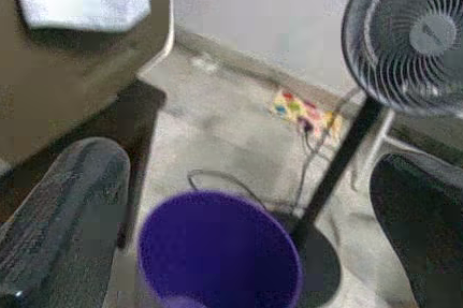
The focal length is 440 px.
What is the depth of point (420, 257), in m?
0.084
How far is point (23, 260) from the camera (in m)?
0.060
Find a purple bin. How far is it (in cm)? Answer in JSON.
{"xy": [218, 264], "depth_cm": 90.5}
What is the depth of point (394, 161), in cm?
9.7
